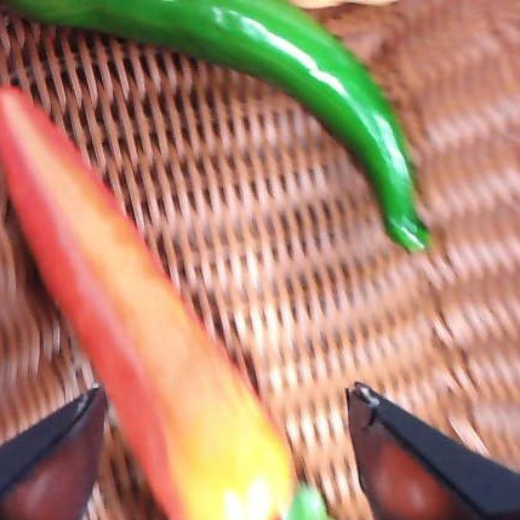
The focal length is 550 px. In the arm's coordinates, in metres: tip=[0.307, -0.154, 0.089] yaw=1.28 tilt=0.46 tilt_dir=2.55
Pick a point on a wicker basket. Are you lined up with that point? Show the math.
Wicker basket: at (510, 243)
Going straight down, the gripper lands at: (220, 410)
Error right in the image ≈ 0.095 m
Error up in the image ≈ 0.049 m
Image right, in the arm's axes = (cos(yaw), sin(yaw)) = (cos(1.28), sin(1.28)) = (0.287, 0.958)
Image up, in the arm's axes = (-sin(yaw), cos(yaw)) = (-0.958, 0.287)
Move = error right · image right + error up · image up = 0.095 · (0.287, 0.958) + 0.049 · (-0.958, 0.287) = (-0.020, 0.105) m
Goal = tip + move = (0.307, -0.154) + (-0.020, 0.105) = (0.287, -0.049) m
Length of the move = √((-0.020)² + 0.105²) = 0.107 m
Lined up (within 0.02 m)? 0.107 ≥ 0.02, so no
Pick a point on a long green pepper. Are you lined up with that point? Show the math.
Long green pepper: at (292, 62)
Going straight down, the gripper lands at: (220, 410)
Error right in the image ≈ 0.027 m
Error up in the image ≈ 0.107 m
Image right, in the arm's axes = (cos(yaw), sin(yaw)) = (cos(1.28), sin(1.28)) = (0.287, 0.958)
Image up, in the arm's axes = (-sin(yaw), cos(yaw)) = (-0.958, 0.287)
Move = error right · image right + error up · image up = 0.027 · (0.287, 0.958) + 0.107 · (-0.958, 0.287) = (-0.095, 0.057) m
Goal = tip + move = (0.307, -0.154) + (-0.095, 0.057) = (0.212, -0.097) m
Length of the move = √((-0.095)² + 0.057²) = 0.111 m
Lined up (within 0.02 m)? 0.111 ≥ 0.02, so no
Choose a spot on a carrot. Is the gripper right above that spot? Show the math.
Carrot: at (136, 341)
Going straight down, the gripper lands at: (220, 410)
Error right in the image ≈ -0.022 m
Error up in the image ≈ 0.018 m
Image right, in the arm's axes = (cos(yaw), sin(yaw)) = (cos(1.28), sin(1.28)) = (0.287, 0.958)
Image up, in the arm's axes = (-sin(yaw), cos(yaw)) = (-0.958, 0.287)
Move = error right · image right + error up · image up = -0.022 · (0.287, 0.958) + 0.018 · (-0.958, 0.287) = (-0.024, -0.016) m
Goal = tip + move = (0.307, -0.154) + (-0.024, -0.016) = (0.283, -0.170) m
Length of the move = √((-0.024)² + (-0.016)²) = 0.029 m
Lined up (within 0.02 m)? 0.029 ≥ 0.02, so no
